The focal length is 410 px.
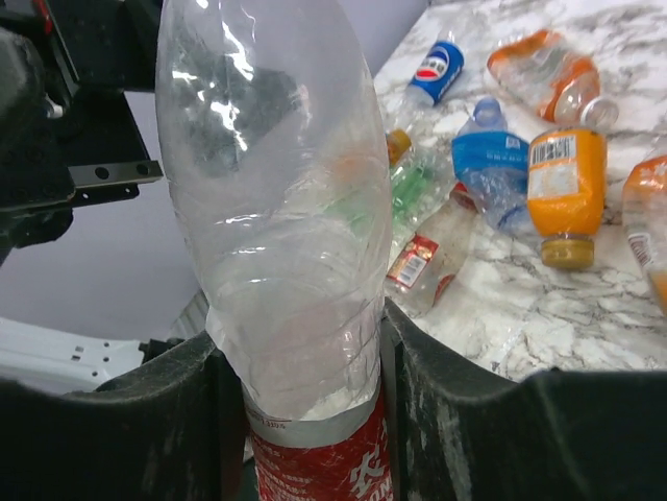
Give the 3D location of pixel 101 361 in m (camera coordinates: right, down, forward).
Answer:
(-0.260, 0.119, 0.448)

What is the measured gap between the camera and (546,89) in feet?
1.417

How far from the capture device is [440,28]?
0.716 meters

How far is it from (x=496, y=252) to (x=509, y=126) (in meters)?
0.176

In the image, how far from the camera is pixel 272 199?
0.079 m

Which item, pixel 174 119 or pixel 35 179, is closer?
pixel 174 119

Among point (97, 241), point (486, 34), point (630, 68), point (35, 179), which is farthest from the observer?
point (97, 241)

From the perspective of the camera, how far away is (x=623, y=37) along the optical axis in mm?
452

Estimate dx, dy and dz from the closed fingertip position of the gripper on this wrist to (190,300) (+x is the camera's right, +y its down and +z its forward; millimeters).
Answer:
(-283, 72, 654)

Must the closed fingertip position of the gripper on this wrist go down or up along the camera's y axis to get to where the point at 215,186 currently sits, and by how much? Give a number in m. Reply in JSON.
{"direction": "up", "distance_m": 0.032}

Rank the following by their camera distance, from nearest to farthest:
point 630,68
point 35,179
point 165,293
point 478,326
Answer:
point 35,179 < point 478,326 < point 630,68 < point 165,293

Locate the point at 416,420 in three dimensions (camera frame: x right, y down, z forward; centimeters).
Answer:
(1.6, 3.3, 8.0)

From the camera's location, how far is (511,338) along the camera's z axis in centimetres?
36.8

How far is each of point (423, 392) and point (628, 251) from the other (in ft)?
1.163

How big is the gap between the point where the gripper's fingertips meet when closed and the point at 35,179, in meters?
0.120

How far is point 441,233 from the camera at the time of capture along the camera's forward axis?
421 mm

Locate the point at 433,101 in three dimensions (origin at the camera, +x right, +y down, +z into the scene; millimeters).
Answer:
(140, -221, 593)

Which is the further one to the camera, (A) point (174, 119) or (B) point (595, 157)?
(B) point (595, 157)

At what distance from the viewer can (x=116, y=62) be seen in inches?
7.72

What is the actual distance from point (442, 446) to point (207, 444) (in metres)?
0.049

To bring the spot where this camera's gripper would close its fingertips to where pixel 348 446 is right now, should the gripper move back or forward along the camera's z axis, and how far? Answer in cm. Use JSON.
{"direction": "back", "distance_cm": 5.3}

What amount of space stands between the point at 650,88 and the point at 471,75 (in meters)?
0.242

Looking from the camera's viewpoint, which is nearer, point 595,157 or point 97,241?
point 595,157

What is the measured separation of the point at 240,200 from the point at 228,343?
0.039 m

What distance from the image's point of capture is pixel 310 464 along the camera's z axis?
9.5cm

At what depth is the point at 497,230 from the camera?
1.315 feet

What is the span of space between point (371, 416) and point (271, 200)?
0.057m
